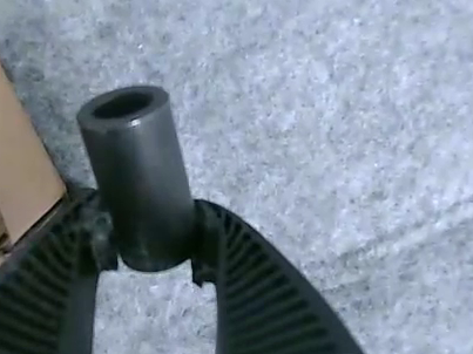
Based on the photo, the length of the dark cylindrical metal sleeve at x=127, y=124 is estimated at 39 millimeters.
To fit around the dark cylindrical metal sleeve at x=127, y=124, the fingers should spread 18 millimeters.
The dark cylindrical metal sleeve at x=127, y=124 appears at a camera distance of 101 millimeters.
